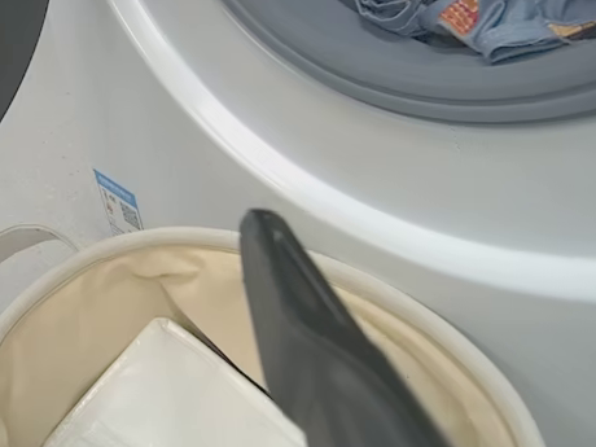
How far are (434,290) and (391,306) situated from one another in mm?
27

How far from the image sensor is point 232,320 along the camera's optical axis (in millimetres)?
470

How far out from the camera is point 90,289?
44.2 centimetres

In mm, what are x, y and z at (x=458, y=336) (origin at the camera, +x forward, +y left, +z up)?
(384, -80, -58)

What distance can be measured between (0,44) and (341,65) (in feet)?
0.712

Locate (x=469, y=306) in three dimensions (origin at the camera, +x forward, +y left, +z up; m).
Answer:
(0.383, -0.086, -0.042)

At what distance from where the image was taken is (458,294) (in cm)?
38.2

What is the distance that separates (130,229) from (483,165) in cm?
38.5

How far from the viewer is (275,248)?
100 mm

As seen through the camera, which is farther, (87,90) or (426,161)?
(87,90)

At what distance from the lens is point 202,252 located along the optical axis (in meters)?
0.456

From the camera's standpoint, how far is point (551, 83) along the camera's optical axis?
30.2 centimetres

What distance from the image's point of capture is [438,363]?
1.290ft

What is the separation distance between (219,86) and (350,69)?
10.7 cm

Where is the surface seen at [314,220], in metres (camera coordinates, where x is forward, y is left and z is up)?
(0.421, -0.009, 0.002)

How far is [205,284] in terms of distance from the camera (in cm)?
46.6

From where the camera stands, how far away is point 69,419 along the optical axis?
1.453 ft

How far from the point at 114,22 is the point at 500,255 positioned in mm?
291

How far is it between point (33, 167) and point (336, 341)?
2.885 ft
